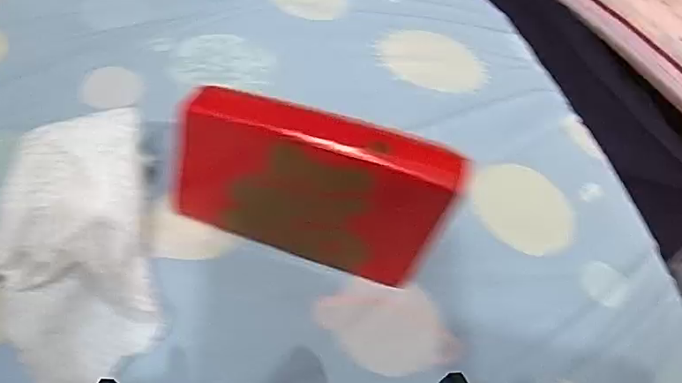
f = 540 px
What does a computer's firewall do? Filters network traffic
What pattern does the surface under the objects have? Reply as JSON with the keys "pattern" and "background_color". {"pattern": "pale spots", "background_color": "light blue"}
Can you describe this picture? A blurry red box with a brownish-gold marking is over a light blue spotted surface, with a crumpled white tissue or cloth to its left.
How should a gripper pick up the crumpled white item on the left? Pinch a raised fold gently and lift slowly, since it looks soft and could tear.
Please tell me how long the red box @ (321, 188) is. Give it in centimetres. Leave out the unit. 8.8
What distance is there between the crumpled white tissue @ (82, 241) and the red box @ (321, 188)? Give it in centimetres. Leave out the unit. 7.8
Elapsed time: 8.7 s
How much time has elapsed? 8.7 s
